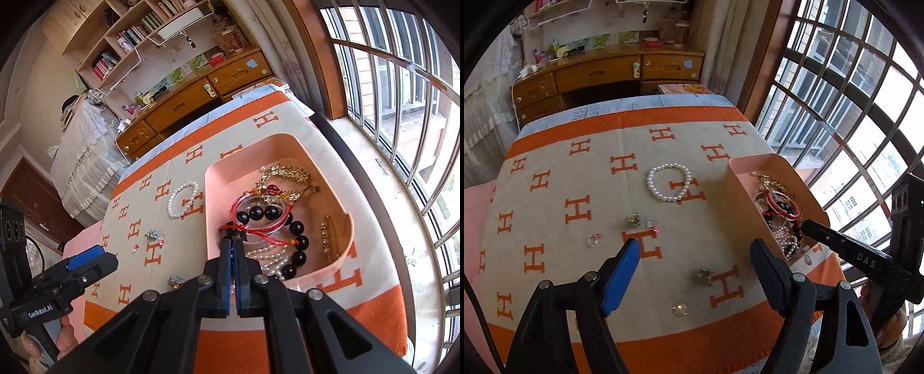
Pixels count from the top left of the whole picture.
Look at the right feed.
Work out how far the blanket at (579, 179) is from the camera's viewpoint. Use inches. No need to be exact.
~10 in
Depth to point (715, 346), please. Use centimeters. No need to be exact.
~15 cm
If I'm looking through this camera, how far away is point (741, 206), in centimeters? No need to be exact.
~25 cm
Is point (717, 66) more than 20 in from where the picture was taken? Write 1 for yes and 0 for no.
1
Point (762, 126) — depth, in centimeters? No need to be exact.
~90 cm
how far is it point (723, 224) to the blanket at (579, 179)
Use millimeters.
~245 mm
